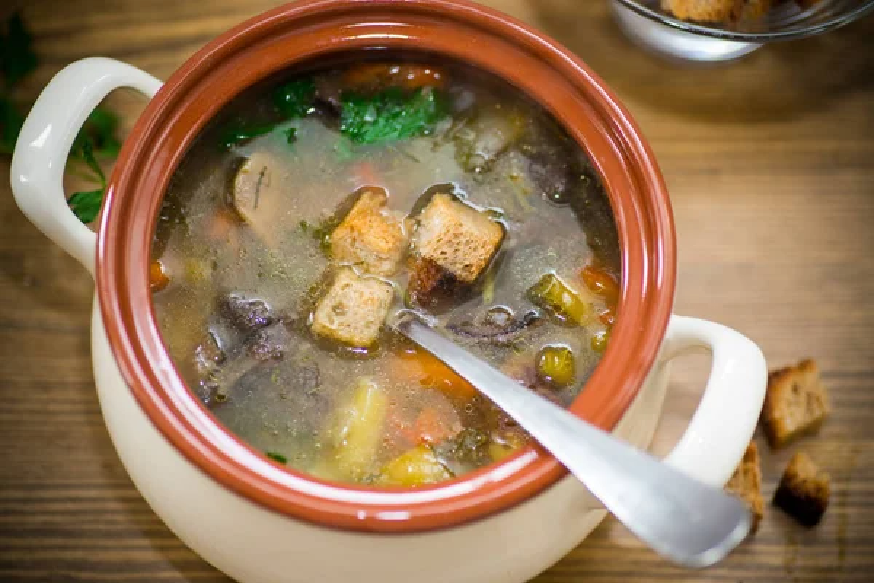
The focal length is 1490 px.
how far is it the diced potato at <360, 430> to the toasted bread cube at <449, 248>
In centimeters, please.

About 5.3 cm apart.

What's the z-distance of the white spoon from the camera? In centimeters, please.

Roughly 33.8 cm.

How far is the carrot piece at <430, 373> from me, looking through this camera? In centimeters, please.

I'd say 38.7 cm.

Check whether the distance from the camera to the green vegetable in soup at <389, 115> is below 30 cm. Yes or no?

No

